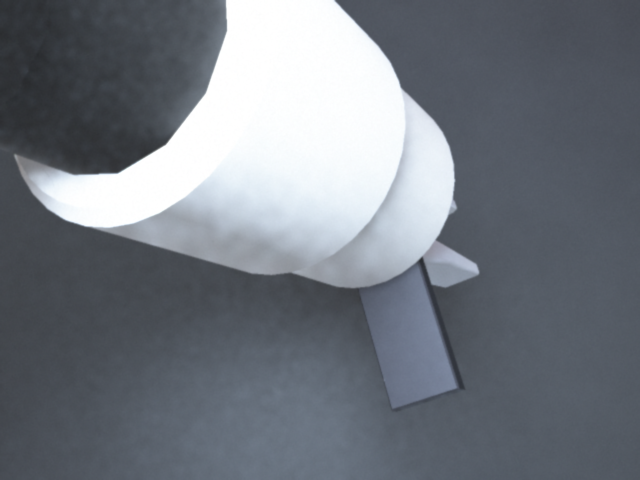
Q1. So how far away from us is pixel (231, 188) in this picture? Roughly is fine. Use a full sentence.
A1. From the viewpoint of this photo, pixel (231, 188) is 13 cm away.

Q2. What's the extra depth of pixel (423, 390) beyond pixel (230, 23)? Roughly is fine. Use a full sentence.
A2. The camera's distance to pixel (423, 390) is greater than its distance to pixel (230, 23) by 8 cm.

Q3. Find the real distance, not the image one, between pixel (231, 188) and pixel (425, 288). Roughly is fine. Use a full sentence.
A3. The direct distance between pixel (231, 188) and pixel (425, 288) works out to 9 cm.

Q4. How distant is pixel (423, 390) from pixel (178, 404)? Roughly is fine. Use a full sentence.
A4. Measured in 3D, the distance from pixel (178, 404) to pixel (423, 390) is 24 cm.

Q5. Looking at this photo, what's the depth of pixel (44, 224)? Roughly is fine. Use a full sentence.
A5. The camera sees pixel (44, 224) at a depth of 43 cm.

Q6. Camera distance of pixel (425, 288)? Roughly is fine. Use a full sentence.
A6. From where the picture was taken, pixel (425, 288) is about 21 cm away.

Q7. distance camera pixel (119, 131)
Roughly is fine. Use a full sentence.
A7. The depth at pixel (119, 131) is 12 cm.

